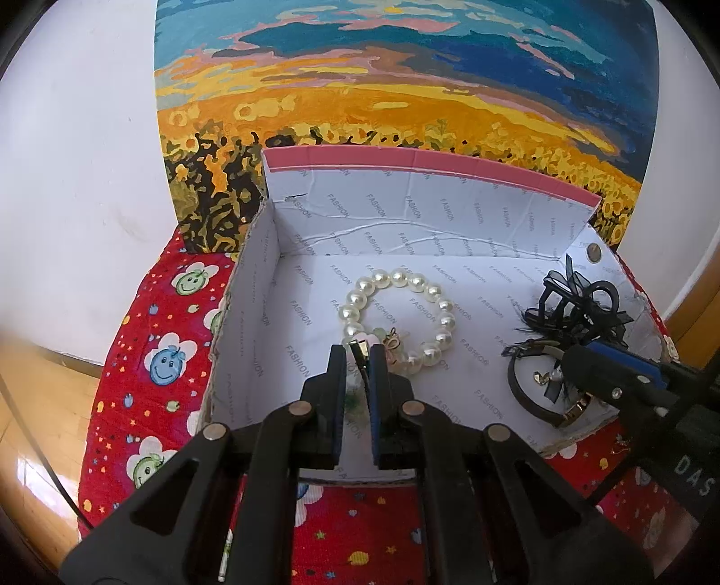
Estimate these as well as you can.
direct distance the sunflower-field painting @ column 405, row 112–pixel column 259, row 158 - 4 inches
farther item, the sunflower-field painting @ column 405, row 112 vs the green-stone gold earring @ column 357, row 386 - the sunflower-field painting
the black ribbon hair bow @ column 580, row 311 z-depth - 5 inches
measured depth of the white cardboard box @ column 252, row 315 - 6 inches
